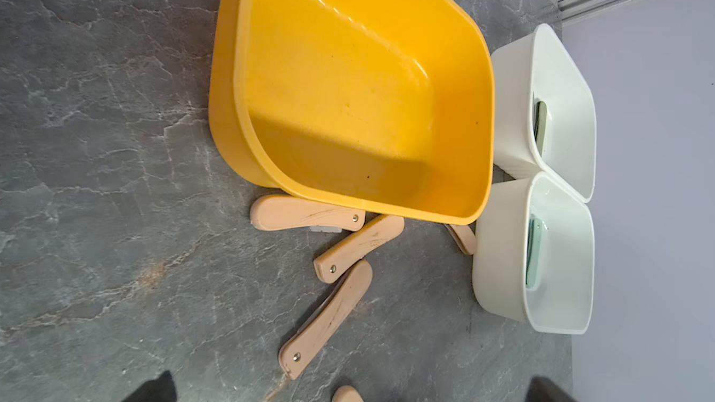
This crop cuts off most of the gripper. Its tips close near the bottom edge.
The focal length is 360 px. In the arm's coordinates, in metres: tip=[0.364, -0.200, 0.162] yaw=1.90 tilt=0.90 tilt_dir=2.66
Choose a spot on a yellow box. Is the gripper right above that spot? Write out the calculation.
Yellow box: at (353, 76)
Going straight down, the gripper lands at: (164, 314)
Offset right in the picture ≈ 0.138 m
Offset up in the picture ≈ 0.165 m
Picture right, in the arm's axes = (cos(yaw), sin(yaw)) = (cos(1.90), sin(1.90)) = (-0.323, 0.946)
Picture up, in the arm's axes = (-sin(yaw), cos(yaw)) = (-0.946, -0.323)
Move = offset right · picture right + offset up · picture up = 0.138 · (-0.323, 0.946) + 0.165 · (-0.946, -0.323) = (-0.201, 0.077) m
New position = tip + move = (0.364, -0.200) + (-0.201, 0.077) = (0.163, -0.123) m
Distance to move = √((-0.201)² + 0.077²) = 0.215 m
Lined up (within 0.02 m)? 0.215 ≥ 0.02, so no
